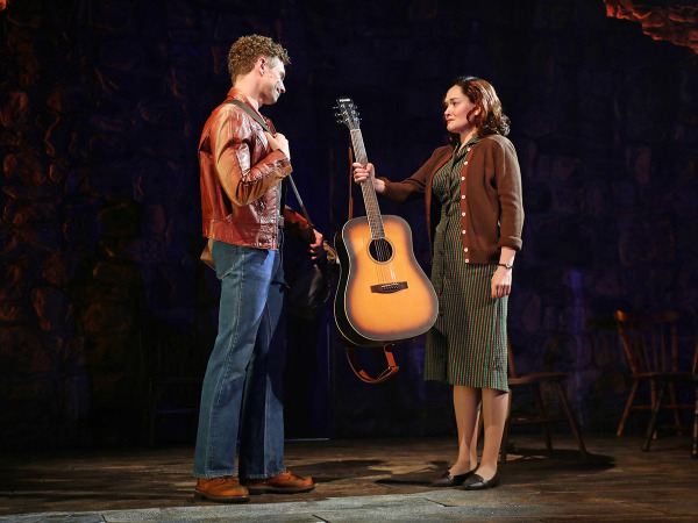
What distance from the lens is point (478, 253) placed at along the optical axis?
3258 mm

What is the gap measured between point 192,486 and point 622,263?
3.74 m

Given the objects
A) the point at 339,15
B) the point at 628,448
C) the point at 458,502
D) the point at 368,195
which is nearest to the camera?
the point at 458,502

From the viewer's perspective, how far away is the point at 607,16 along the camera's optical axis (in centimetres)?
604

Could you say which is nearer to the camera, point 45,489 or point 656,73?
point 45,489

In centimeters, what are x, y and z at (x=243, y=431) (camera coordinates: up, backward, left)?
(-65, -315, 40)

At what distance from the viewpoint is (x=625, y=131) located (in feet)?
19.8

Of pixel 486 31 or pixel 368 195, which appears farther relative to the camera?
pixel 486 31

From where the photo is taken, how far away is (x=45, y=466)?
4.29m

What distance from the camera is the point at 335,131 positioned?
18.6ft

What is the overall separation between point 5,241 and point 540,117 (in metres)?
3.73

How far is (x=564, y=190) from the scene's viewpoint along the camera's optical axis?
5.92 m

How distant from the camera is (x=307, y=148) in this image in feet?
18.5

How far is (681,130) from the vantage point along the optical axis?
604 centimetres

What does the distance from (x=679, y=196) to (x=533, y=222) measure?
1122mm

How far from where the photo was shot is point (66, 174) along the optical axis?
5.34 meters

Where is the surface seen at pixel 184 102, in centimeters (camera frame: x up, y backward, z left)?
(106, -555, 110)

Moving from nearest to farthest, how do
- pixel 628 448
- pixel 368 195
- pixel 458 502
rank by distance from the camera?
pixel 458 502, pixel 368 195, pixel 628 448

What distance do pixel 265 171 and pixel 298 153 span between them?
280 centimetres

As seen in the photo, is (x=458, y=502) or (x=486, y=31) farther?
(x=486, y=31)

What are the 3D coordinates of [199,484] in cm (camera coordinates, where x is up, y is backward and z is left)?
(-80, -297, 54)

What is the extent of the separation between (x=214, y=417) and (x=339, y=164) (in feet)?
9.78

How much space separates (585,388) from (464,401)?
9.06ft
